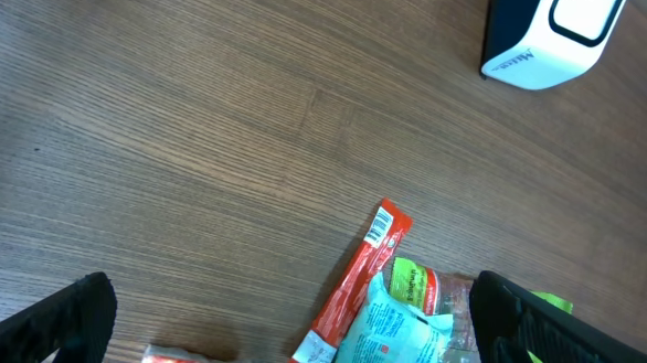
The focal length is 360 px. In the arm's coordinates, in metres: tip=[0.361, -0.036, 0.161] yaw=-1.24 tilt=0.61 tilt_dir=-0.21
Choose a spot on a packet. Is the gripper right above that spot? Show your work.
Packet: at (390, 226)
Where the gripper would land: (210, 224)
Error right in the image ≈ 0.150 m
Error up in the image ≈ -0.006 m
Image right, in the arm's axes = (cos(yaw), sin(yaw)) = (cos(-1.24), sin(-1.24)) = (0.325, -0.946)
Image up, in the arm's axes = (-sin(yaw), cos(yaw)) = (0.946, 0.325)
Move = error right · image right + error up · image up = 0.150 · (0.325, -0.946) + (-0.006) · (0.946, 0.325) = (0.043, -0.144) m
New position = tip + move = (0.361, -0.036) + (0.043, -0.144) = (0.404, -0.180) m
Length of the move = √(0.043² + (-0.144)²) = 0.150 m
Lined up (within 0.02 m)? 0.150 ≥ 0.02, so no
